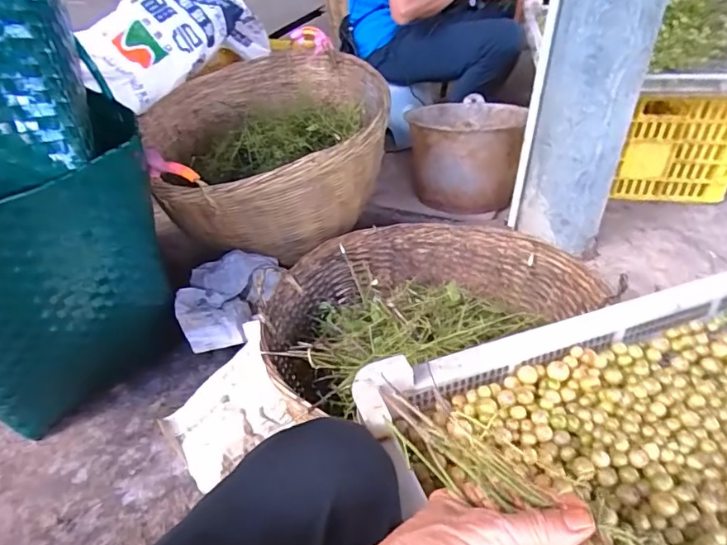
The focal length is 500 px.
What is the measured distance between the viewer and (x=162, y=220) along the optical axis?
1.320 m

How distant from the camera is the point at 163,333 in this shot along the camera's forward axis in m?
0.986

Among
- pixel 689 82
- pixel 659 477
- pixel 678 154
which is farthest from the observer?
pixel 678 154

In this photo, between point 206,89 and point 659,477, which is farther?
point 206,89

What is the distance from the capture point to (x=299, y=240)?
3.515 ft

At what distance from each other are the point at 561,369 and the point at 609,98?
0.652 meters

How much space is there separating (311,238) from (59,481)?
2.097ft

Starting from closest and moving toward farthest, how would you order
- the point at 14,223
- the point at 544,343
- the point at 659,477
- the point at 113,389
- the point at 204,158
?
the point at 659,477
the point at 544,343
the point at 14,223
the point at 113,389
the point at 204,158

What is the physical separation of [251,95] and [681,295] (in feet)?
3.277

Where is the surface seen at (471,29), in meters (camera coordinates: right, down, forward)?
(0.267, -0.613, 1.299)

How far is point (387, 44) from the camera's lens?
136.9cm

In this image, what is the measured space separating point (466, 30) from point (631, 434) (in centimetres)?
114.2

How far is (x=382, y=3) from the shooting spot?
130.1cm

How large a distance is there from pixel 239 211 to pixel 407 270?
1.151 feet

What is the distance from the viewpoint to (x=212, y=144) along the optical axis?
104.0cm

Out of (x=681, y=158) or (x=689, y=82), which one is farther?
(x=681, y=158)

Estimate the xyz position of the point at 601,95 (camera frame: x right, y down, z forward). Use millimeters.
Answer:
(423, -317, 946)

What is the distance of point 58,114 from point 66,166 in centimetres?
6.3

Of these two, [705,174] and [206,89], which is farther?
[705,174]

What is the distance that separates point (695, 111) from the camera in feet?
4.126

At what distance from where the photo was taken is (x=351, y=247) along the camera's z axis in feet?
3.210

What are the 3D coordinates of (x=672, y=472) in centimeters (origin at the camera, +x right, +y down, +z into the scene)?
(24.0, 15.7, 42.0)

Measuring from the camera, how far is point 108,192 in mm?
666
